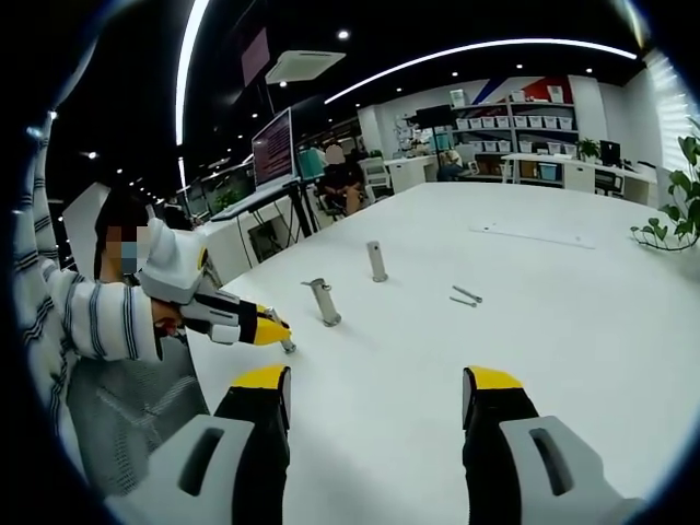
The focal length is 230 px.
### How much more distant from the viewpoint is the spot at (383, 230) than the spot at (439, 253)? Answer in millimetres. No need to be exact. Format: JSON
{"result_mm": 181}

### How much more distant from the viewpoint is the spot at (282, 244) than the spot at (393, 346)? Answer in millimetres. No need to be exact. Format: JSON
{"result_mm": 2030}

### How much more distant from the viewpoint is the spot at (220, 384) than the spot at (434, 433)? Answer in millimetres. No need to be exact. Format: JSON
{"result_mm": 86}

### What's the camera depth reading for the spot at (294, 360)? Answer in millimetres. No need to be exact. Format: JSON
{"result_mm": 259}

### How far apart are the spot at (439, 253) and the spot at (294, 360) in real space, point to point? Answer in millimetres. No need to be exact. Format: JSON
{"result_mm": 312}

